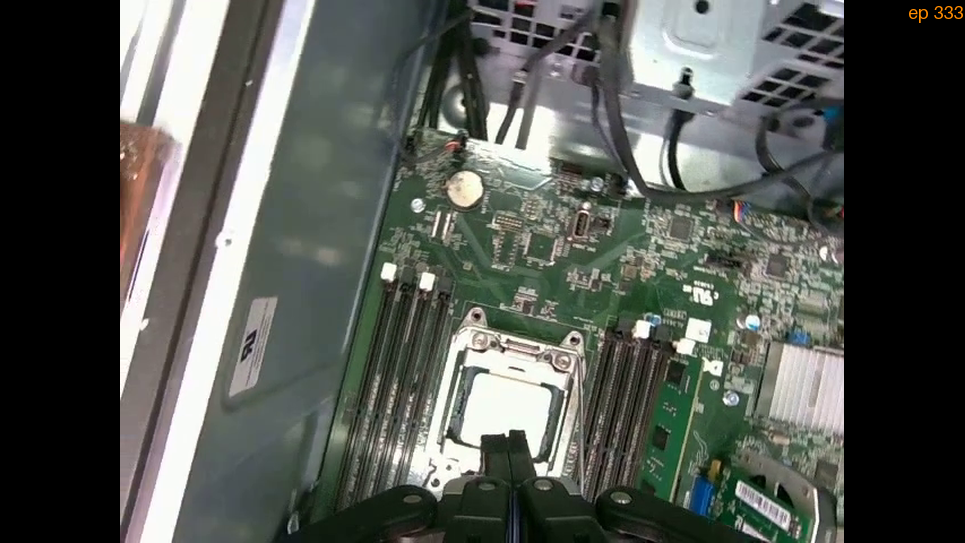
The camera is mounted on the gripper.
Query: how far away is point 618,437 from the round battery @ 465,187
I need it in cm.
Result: 15.9
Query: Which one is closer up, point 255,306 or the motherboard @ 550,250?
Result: point 255,306
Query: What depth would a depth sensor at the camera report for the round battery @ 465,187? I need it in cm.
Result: 24.5
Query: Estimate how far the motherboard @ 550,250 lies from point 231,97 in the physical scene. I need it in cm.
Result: 18.0
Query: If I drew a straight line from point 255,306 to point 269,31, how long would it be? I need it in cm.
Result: 7.4
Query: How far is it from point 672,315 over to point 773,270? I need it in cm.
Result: 6.3
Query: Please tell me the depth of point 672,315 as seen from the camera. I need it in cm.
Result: 24.9
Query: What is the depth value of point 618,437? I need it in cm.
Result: 24.3
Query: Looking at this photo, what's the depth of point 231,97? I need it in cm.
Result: 10.0
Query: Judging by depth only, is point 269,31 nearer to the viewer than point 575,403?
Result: Yes
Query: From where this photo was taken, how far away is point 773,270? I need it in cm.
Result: 25.0
